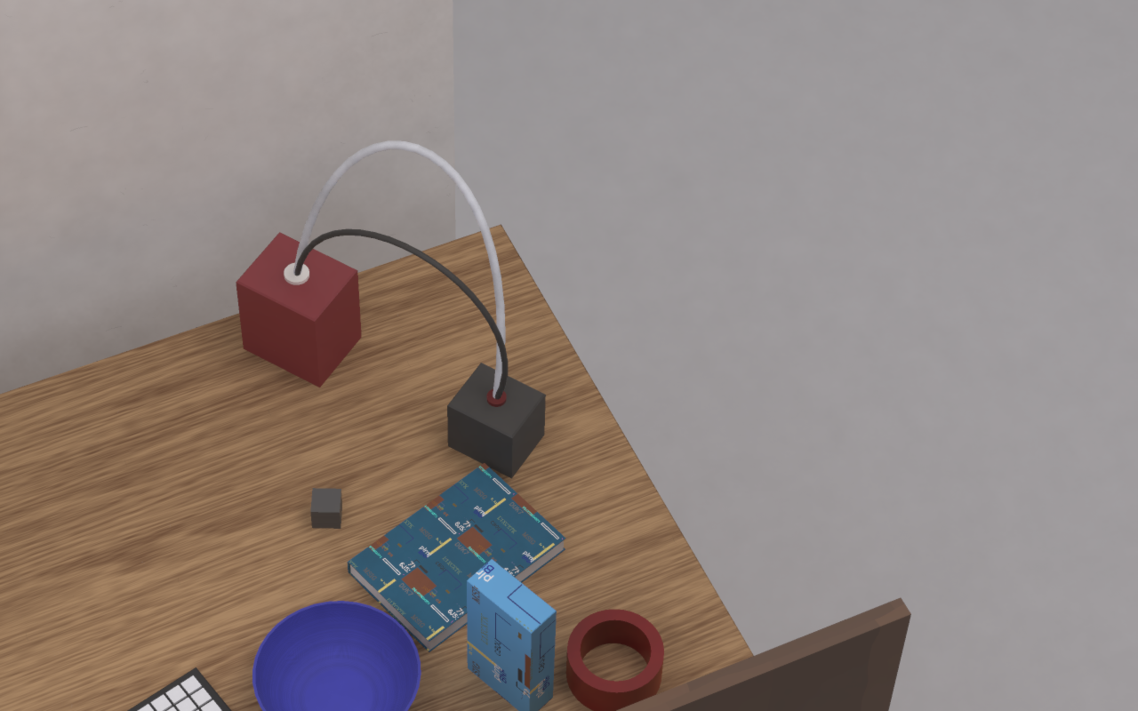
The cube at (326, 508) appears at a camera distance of 3.0 m.
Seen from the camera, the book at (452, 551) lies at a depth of 3.0 m.
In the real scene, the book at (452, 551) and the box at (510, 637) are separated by 0.2 m, point to point.
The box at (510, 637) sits 2.8 m from the camera.
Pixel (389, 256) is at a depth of 3.6 m.
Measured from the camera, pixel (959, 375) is 4.0 m away.
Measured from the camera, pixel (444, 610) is 3.0 m away.
